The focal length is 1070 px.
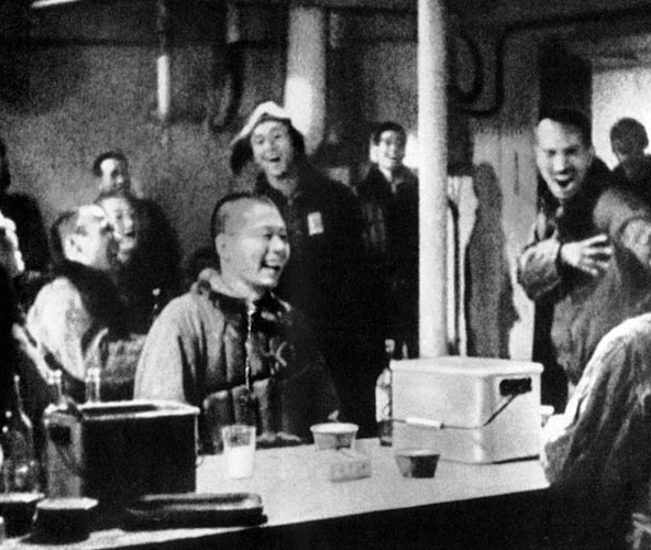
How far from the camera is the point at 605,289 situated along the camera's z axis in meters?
3.64

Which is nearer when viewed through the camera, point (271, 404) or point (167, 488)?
point (167, 488)

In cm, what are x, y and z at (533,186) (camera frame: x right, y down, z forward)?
(74, -31, 381)

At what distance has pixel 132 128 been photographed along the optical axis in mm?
3402

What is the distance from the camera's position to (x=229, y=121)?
3592mm

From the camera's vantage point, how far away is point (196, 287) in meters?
3.56

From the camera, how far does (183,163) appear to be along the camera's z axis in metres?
3.50

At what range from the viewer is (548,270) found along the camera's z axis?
3800 millimetres

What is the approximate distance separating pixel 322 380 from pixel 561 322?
0.87 metres

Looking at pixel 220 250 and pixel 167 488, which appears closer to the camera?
pixel 167 488

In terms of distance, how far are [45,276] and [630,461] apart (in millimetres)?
1958

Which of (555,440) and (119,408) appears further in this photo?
(555,440)

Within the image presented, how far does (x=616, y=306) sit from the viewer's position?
3620 millimetres

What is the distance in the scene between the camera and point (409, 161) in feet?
12.7

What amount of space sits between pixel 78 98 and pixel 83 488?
4.20ft

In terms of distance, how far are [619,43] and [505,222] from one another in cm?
74

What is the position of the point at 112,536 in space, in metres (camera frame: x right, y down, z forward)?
(-0.50, 0.62, 2.54)

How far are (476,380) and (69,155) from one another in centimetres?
143

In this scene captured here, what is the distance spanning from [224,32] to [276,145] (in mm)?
415

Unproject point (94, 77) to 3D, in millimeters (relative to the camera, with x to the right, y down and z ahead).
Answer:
(-720, -614, 3347)

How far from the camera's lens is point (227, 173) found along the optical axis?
360cm
